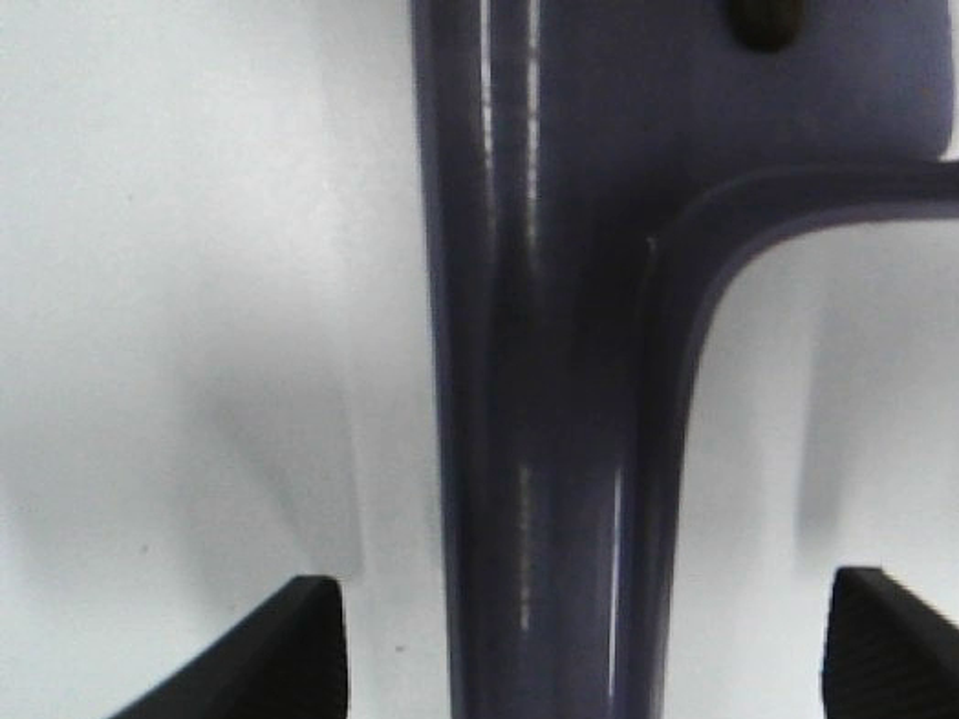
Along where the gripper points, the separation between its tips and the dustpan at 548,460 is 1.9 centimeters.
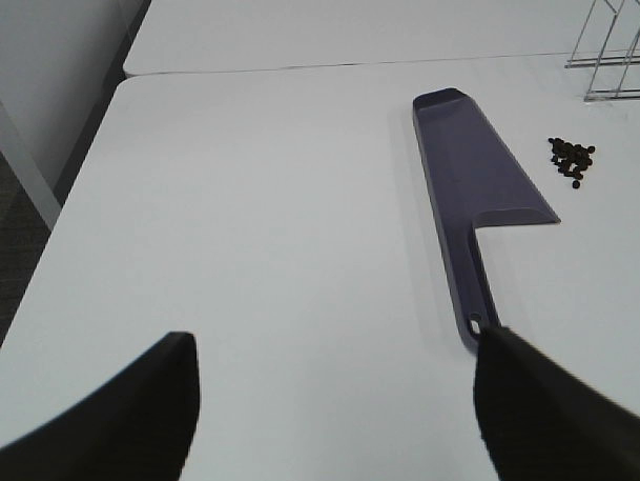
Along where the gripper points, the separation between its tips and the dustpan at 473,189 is 38.3 centimeters.
